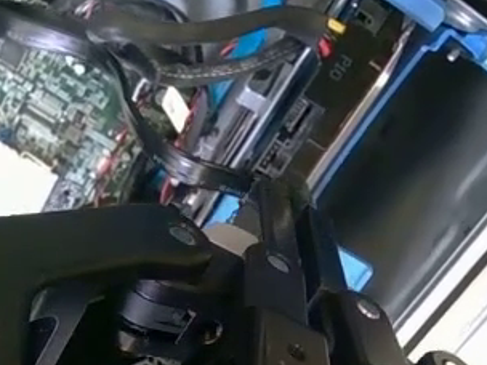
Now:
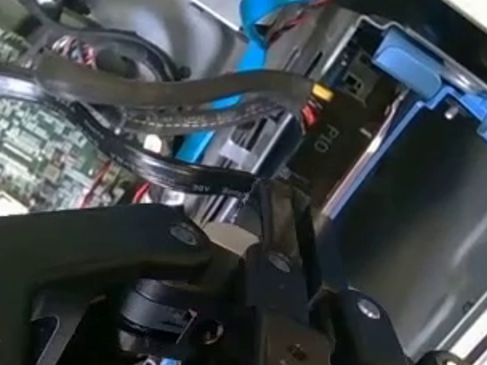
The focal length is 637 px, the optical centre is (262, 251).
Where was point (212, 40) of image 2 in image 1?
[226, 5]
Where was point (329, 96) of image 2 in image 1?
[342, 29]
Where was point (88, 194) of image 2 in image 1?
[109, 154]
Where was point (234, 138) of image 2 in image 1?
[251, 86]
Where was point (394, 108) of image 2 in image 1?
[402, 43]
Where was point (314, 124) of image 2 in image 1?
[329, 54]
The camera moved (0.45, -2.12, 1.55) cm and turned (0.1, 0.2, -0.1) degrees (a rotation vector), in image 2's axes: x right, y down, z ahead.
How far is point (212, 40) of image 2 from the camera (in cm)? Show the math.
Match in image 1: (226, 5)
Lens distortion: small
Without the rotation = (226, 5) rotated by (-0.1, -0.2, 0.1) degrees = (224, 6)
Shift in y = 6 - 40 = -34 px
Pixels from centre = 6 - 251 = -245 px
Depth = (focal length * move down - pixels from centre * move ahead) / shift = (637 * (-2.12) - (-245) * 1.55) / (-34) = (-1350.44 - (-379.75)) / (-34) = -970.69 / (-34) = 28.5 cm
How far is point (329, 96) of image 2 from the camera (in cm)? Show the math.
Match in image 1: (342, 29)
Lens distortion: small
Without the rotation = (342, 29) rotated by (-0.1, -0.2, 0.1) degrees = (340, 30)
Shift in y = 30 - 96 = -66 px
Pixels from centre = 30 - 251 = -221 px
Depth = (focal length * move down - pixels from centre * move ahead) / shift = (637 * (-2.12) - (-221) * 1.55) / (-66) = (-1350.44 - (-342.55)) / (-66) = -1007.89 / (-66) = 15.3 cm
